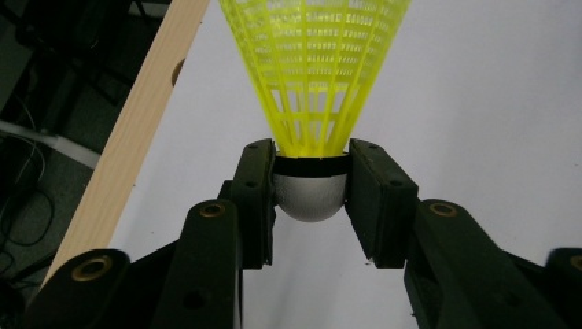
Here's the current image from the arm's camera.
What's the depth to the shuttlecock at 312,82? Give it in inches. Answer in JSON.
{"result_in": 3}
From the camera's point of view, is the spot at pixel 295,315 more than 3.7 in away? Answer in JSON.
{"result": true}
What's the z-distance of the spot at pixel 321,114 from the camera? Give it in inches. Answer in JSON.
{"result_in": 3}
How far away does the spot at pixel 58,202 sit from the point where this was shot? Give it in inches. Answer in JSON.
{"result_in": 51}
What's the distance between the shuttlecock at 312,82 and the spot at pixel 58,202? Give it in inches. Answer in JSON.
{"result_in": 63}
